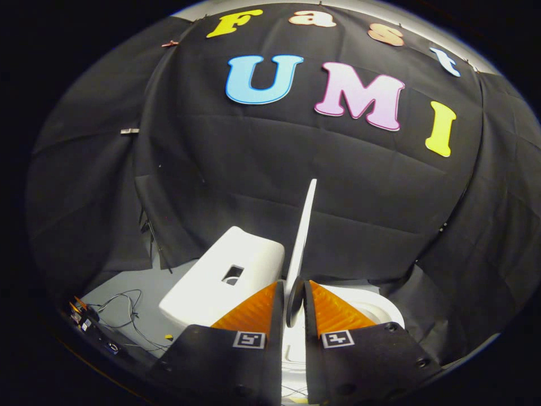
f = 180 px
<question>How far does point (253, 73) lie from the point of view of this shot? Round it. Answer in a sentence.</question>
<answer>In camera coordinates, point (253, 73) has a depth of 62cm.</answer>
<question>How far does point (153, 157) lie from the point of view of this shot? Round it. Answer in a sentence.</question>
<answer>In camera coordinates, point (153, 157) has a depth of 90cm.</answer>
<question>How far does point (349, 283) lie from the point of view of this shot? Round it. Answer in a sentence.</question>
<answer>In camera coordinates, point (349, 283) has a depth of 107cm.</answer>
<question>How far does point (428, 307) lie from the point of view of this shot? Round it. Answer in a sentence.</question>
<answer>In camera coordinates, point (428, 307) has a depth of 58cm.</answer>
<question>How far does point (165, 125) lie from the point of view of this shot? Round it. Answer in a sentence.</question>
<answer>In camera coordinates, point (165, 125) has a depth of 82cm.</answer>
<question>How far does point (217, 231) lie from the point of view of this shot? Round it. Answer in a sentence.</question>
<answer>In camera coordinates, point (217, 231) has a depth of 109cm.</answer>
